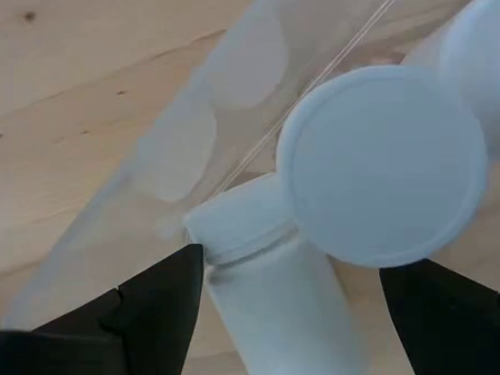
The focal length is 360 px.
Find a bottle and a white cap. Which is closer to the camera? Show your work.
Bottle: at (272, 283), depth ~ 11.7 cm
White cap: at (381, 155), depth ~ 6.9 cm
Compare the depths: 6.9 < 11.7
Closer: white cap
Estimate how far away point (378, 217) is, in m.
0.070
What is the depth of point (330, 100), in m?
0.068
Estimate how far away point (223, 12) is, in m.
0.133
